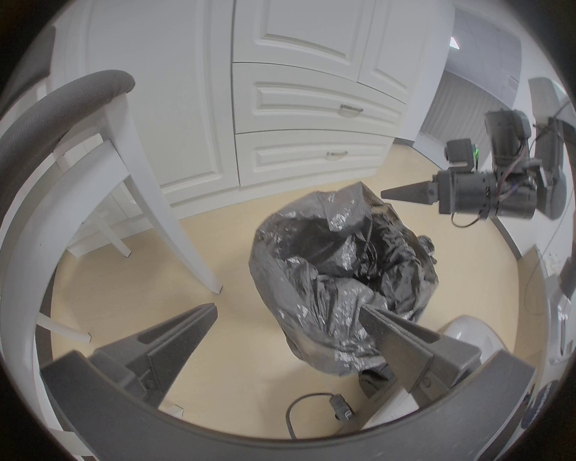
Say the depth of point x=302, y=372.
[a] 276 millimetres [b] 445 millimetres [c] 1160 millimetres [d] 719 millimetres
a
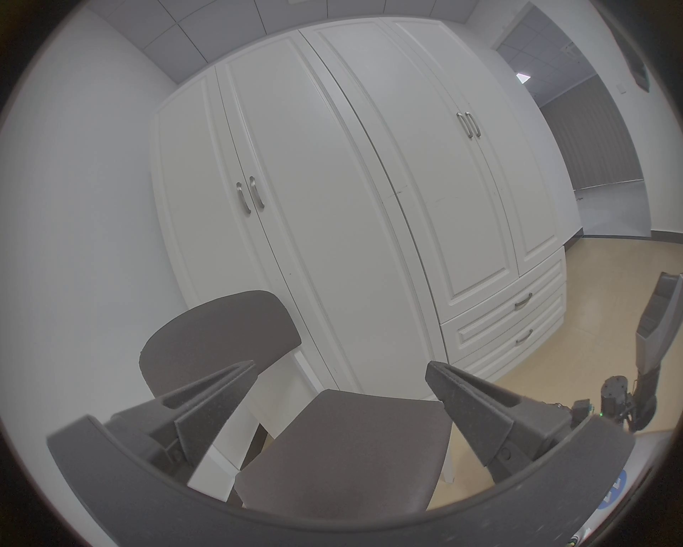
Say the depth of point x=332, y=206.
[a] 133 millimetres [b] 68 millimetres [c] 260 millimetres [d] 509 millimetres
d
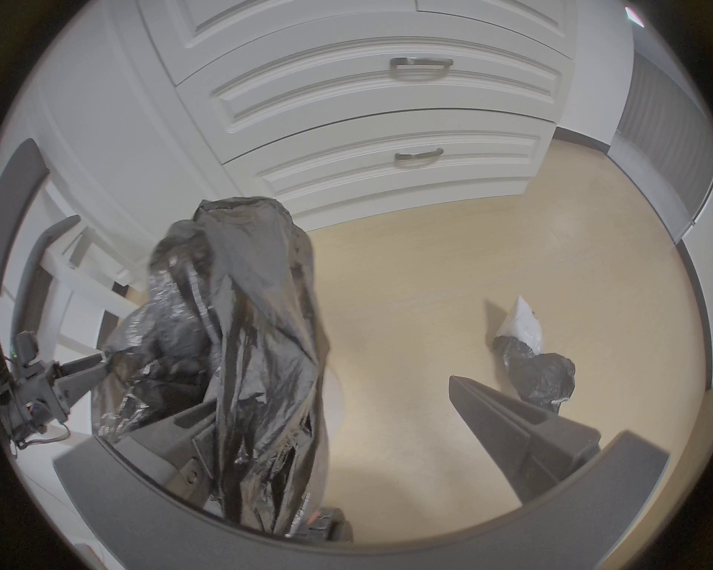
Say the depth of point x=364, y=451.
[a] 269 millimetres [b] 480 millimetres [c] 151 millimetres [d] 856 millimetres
a
